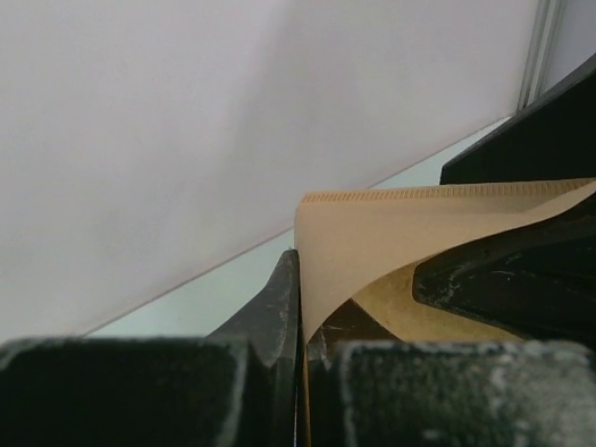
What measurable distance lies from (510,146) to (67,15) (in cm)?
43.9

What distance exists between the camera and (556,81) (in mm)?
797

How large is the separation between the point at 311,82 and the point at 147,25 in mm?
227

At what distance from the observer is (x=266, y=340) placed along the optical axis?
0.260 ft

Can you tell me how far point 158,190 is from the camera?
591 mm

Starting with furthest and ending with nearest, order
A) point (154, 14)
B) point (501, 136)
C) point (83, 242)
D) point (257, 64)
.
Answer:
point (83, 242) → point (257, 64) → point (154, 14) → point (501, 136)

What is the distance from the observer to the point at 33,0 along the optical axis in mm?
408

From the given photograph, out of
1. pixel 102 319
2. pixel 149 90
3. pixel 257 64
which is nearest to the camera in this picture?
pixel 149 90

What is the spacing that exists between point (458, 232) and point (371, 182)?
0.67 metres

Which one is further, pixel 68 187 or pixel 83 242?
pixel 83 242

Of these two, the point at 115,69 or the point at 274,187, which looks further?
the point at 274,187

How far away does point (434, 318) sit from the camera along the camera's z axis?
137 mm

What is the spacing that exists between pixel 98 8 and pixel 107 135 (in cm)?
13.9

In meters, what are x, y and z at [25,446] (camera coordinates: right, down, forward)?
(-0.019, 0.015, 0.031)

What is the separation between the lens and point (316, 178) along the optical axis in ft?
2.36

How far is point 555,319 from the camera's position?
0.383 feet

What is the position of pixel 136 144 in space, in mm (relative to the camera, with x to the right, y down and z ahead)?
(-195, -96, 539)

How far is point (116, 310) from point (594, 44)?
878mm

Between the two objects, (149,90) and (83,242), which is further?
(83,242)

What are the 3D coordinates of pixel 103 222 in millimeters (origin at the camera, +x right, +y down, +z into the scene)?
(-253, -1, 583)

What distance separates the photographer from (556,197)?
120mm

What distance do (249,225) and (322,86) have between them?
24.2cm

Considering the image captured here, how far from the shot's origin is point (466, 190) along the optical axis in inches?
5.91
